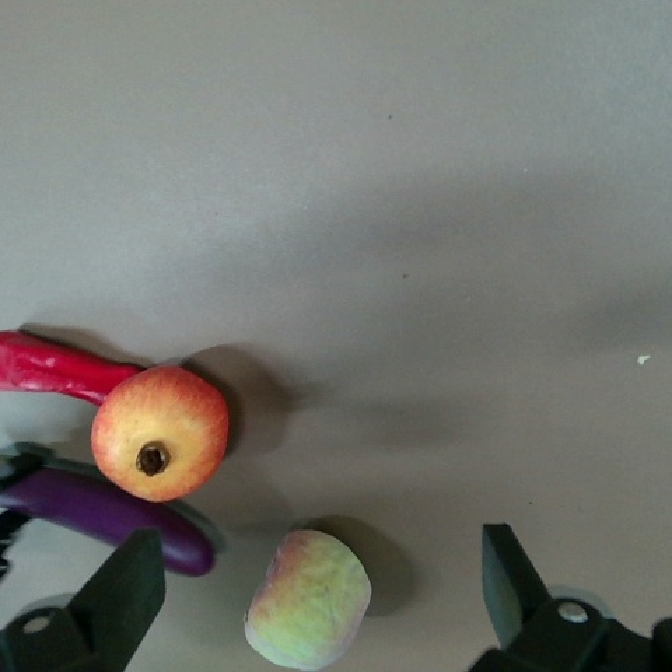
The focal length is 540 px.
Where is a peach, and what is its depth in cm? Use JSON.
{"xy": [310, 599], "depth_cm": 30.8}
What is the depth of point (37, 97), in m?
0.32
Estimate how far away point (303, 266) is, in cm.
29.7
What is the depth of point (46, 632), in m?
0.10
